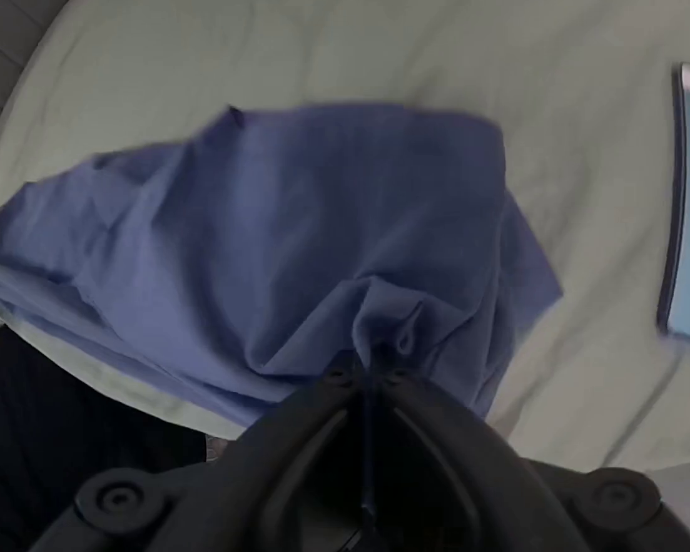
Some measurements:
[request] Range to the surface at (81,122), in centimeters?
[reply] 32.1
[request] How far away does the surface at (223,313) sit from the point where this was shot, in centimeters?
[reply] 19.0
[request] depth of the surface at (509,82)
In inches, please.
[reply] 6.2
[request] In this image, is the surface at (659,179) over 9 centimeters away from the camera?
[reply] Yes.
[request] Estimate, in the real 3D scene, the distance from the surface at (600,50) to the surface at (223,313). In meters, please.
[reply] 0.266
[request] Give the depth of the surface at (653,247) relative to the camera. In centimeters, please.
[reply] 12.4
